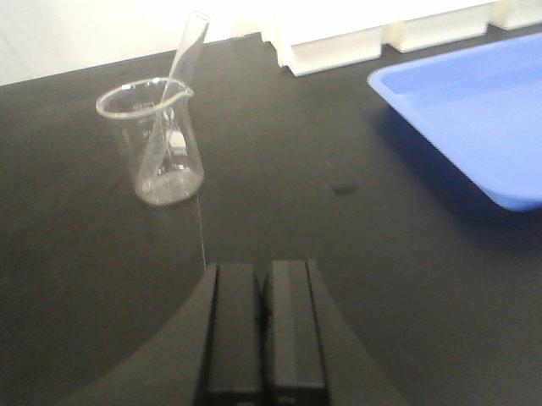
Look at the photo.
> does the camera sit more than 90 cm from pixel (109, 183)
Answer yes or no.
No.
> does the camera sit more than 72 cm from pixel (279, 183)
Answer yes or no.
No.
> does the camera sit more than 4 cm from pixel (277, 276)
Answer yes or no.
Yes.
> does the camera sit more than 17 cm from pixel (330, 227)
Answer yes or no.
Yes.
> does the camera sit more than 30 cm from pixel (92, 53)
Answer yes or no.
Yes.
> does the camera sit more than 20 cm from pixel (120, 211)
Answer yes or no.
Yes.
